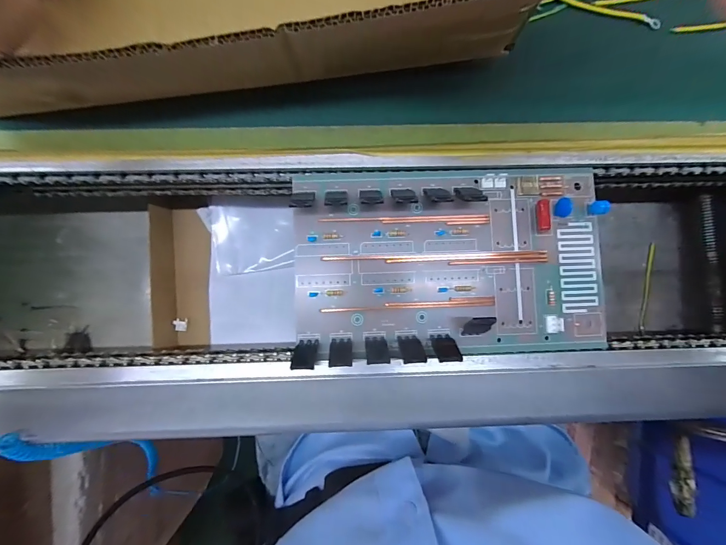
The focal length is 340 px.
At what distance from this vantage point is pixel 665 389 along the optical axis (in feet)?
0.824

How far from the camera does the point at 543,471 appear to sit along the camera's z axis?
33.0 cm

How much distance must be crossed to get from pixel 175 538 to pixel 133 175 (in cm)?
75.9

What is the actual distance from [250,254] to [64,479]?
0.423m

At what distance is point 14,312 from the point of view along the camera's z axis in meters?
0.337

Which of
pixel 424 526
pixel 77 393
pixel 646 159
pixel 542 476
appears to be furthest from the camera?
pixel 542 476

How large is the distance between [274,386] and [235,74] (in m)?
0.194

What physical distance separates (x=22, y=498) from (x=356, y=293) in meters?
0.496

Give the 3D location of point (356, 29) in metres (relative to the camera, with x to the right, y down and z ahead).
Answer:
(-0.003, -0.122, 0.170)

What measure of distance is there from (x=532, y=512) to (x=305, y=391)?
150 mm

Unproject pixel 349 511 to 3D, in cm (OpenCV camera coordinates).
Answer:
(-0.8, 15.0, 21.3)

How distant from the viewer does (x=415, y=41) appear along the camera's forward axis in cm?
19.0

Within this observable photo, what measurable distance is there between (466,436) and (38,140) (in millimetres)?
424

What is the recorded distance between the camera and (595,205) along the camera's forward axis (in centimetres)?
24.6

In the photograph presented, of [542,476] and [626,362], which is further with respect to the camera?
[542,476]

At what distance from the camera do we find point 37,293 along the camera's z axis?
33.8 cm

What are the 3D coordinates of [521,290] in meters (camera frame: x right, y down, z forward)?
(0.115, 0.013, 0.245)

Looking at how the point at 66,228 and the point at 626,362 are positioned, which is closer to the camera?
the point at 626,362

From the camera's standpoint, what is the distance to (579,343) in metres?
0.247

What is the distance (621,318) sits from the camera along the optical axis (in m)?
0.352

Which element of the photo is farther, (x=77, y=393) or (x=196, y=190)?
(x=196, y=190)

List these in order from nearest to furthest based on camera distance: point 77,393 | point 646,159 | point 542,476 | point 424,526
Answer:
1. point 424,526
2. point 77,393
3. point 646,159
4. point 542,476

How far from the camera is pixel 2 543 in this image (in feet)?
1.213
